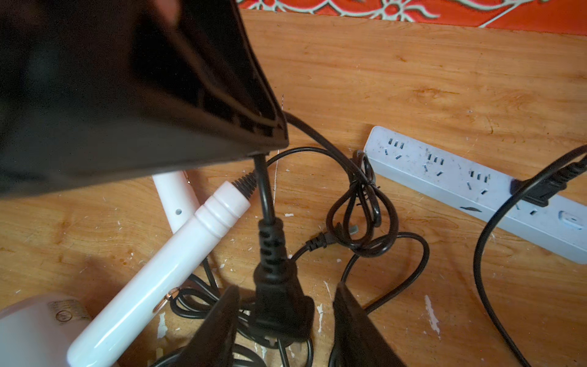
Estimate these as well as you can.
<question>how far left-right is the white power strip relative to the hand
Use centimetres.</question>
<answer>18.3 cm right</answer>
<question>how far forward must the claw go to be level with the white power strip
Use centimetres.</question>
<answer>12.6 cm</answer>
